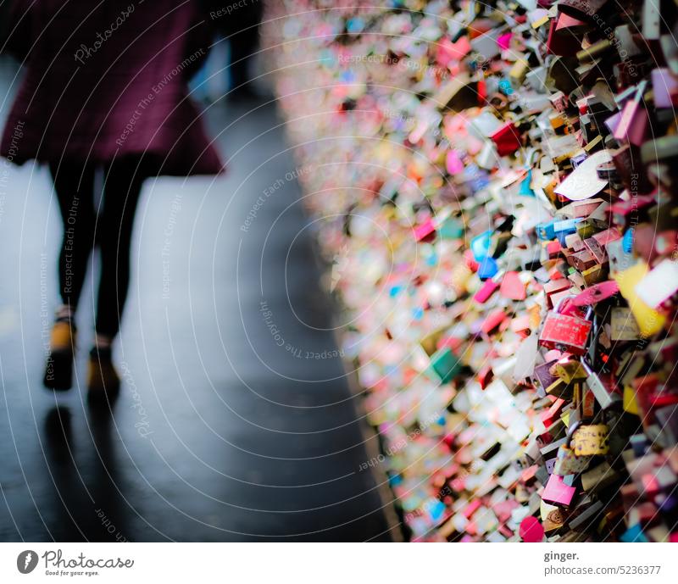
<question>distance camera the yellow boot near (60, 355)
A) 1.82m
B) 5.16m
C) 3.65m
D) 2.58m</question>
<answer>D) 2.58m</answer>
